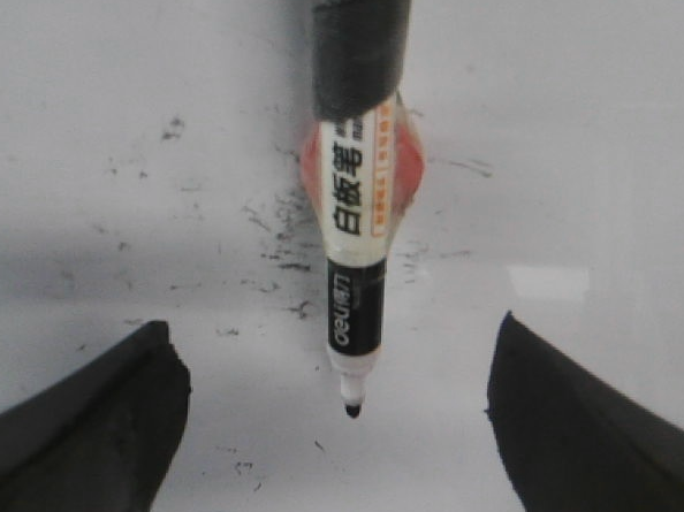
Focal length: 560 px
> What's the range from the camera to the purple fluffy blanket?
This image doesn't seem to have a purple fluffy blanket in it.
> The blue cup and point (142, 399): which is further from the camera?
There isn't a blue cup in this view.
